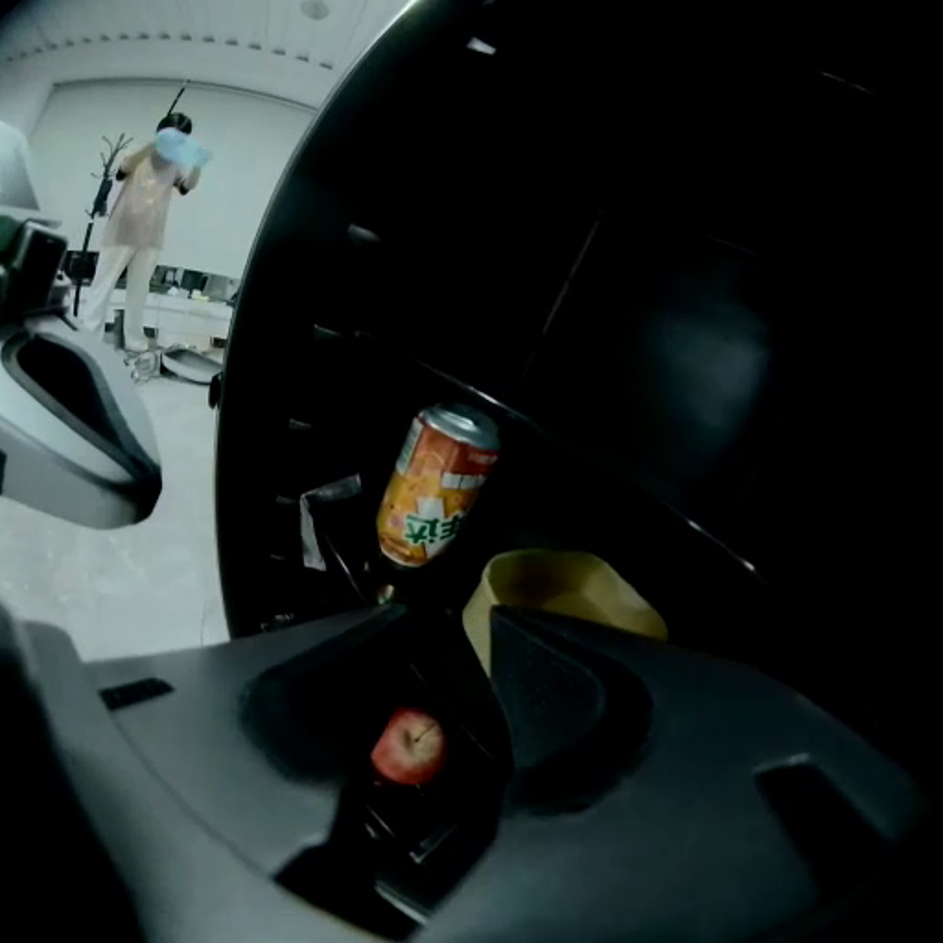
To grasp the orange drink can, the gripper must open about 2.3 inches.
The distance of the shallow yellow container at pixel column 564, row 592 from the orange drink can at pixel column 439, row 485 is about 6.4 inches.
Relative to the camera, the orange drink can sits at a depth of 6.7 inches.
